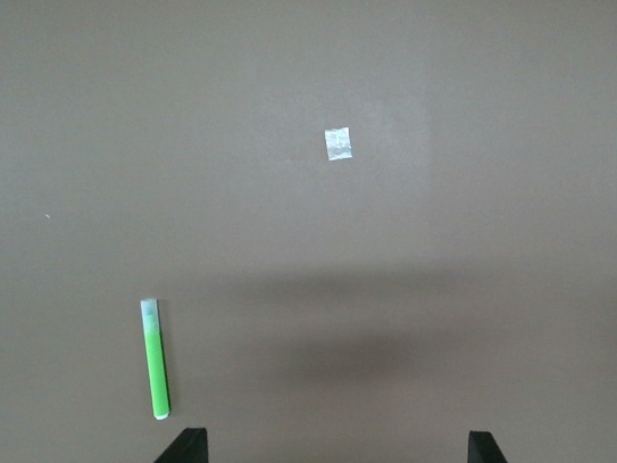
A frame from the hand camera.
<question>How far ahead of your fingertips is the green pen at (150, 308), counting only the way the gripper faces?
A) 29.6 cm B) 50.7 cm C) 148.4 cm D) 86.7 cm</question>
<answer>A) 29.6 cm</answer>
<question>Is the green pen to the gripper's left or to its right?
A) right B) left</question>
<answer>B) left</answer>
